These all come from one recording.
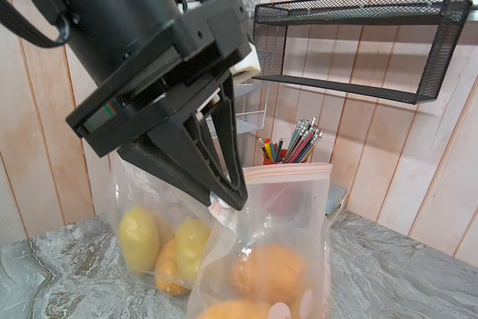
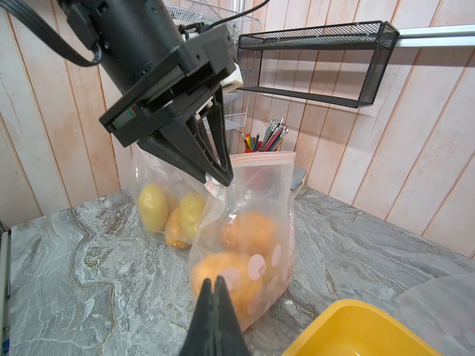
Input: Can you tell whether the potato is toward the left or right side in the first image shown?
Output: left
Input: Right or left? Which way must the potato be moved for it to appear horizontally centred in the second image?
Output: right
